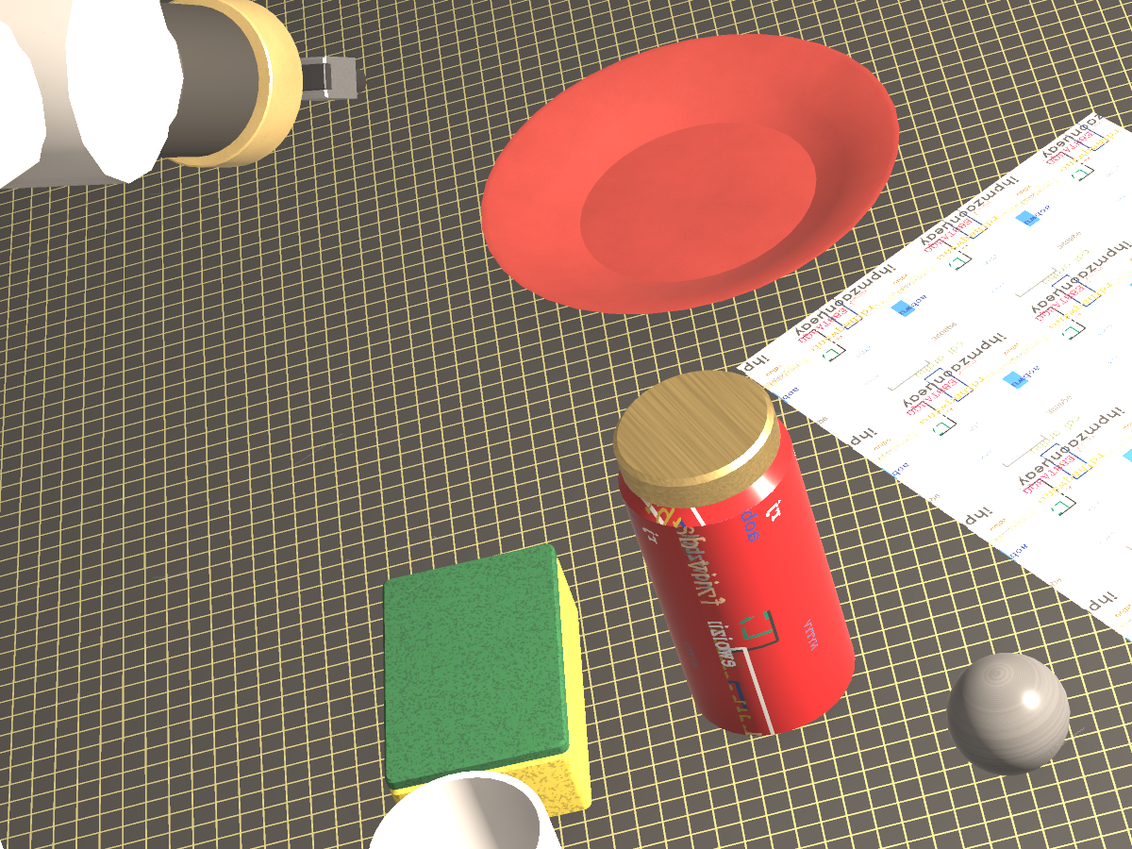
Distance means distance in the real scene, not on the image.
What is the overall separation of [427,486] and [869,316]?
0.204 metres

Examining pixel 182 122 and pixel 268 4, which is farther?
pixel 268 4

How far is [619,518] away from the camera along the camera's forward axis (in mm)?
1382

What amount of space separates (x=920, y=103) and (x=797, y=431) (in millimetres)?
215

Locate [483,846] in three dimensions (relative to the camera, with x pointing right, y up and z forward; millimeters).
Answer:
(-30, -152, 1198)

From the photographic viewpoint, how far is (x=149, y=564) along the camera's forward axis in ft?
4.716

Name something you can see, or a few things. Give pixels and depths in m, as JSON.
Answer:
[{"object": "jar", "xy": [733, 552], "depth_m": 1.199}, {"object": "ball", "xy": [1007, 714], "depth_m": 1.196}]

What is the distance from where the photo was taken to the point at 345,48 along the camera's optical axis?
5.527ft

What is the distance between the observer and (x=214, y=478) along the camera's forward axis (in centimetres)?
146.8

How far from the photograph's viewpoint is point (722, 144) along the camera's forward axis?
1540 millimetres

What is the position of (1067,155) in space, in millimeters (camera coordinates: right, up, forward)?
(223, 120, 1475)

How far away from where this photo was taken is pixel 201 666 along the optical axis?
1.383 meters

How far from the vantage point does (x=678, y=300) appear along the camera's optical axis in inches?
56.89

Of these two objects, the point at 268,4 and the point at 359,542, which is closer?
the point at 359,542

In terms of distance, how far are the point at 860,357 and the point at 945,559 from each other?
13.1 centimetres

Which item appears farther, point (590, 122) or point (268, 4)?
point (268, 4)

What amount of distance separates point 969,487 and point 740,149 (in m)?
0.259

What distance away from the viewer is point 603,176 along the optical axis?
1.545 meters
